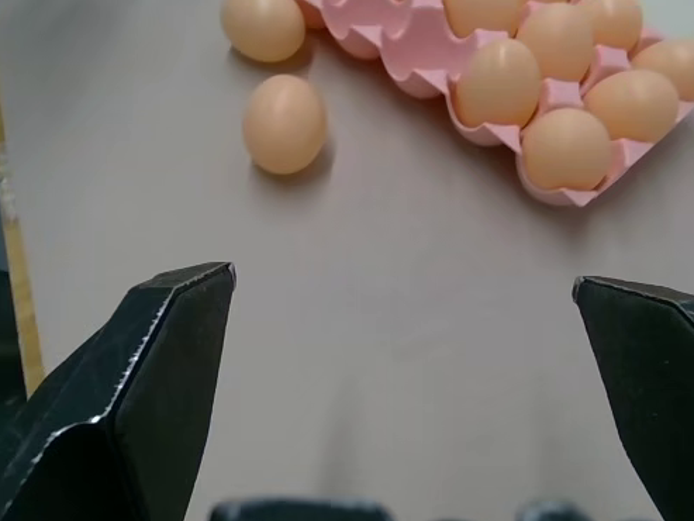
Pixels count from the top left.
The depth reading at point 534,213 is 0.25 metres.
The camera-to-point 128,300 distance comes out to 0.07 metres.
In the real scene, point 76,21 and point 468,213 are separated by 0.26 metres, point to point.
